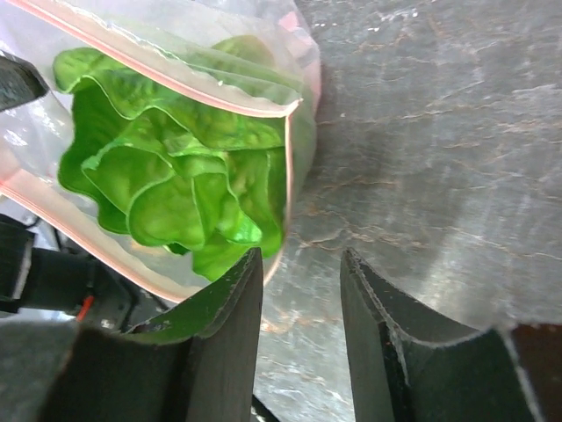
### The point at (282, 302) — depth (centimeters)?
27.5cm

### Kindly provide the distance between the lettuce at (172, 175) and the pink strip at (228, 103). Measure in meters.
0.042m

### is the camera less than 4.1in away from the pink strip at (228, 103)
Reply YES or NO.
NO

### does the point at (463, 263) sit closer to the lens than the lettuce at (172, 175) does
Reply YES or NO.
NO

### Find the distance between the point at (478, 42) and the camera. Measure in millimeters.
236mm

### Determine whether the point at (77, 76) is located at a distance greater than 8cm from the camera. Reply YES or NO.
YES

